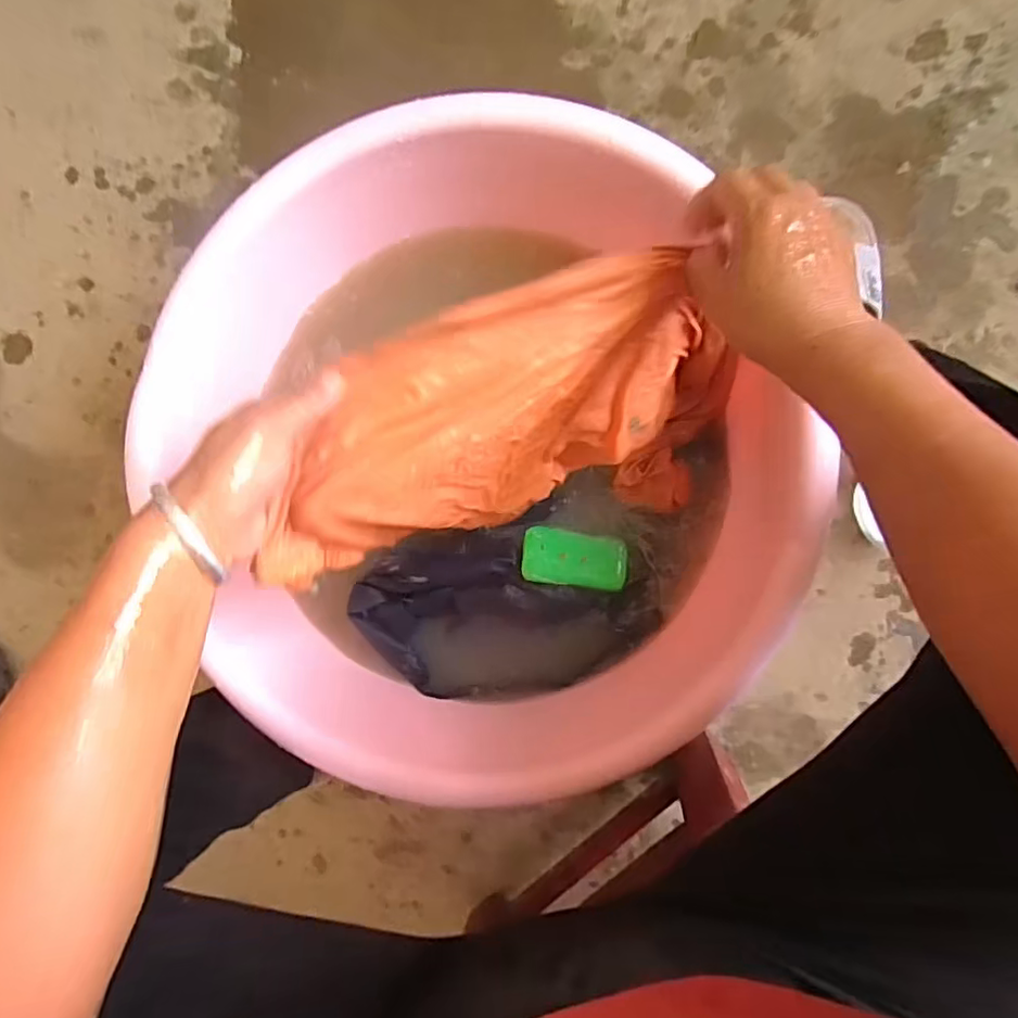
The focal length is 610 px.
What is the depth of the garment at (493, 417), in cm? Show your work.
Edge pixels: (301, 460), (734, 364)
Actual size ≈ 33.9 cm
Apparent size = sqrt((734 - 301)^2 + (460 - 364)^2) = 444 px
Depth = focal length * actual size / apparent size = 610 * 33.9 / 444 = 46.6 cm
